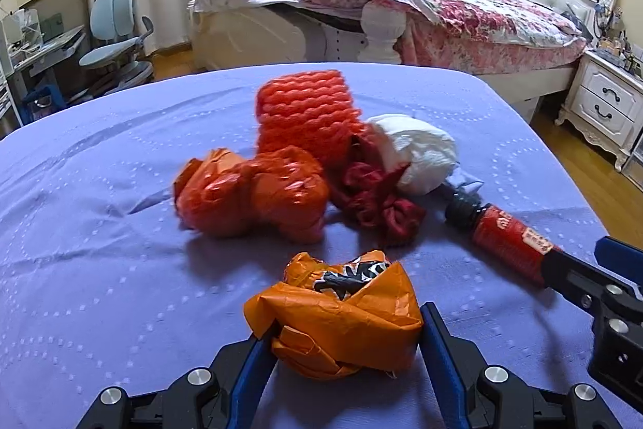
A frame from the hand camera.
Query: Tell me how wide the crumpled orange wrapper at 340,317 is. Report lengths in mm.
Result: 40
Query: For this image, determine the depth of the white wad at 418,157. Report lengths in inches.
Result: 6.2
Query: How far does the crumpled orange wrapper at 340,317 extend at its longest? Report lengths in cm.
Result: 5.8
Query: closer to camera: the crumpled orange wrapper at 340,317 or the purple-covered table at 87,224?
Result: crumpled orange wrapper
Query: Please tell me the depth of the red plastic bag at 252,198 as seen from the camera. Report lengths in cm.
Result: 13.9
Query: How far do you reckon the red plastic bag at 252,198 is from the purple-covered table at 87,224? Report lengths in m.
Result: 0.135
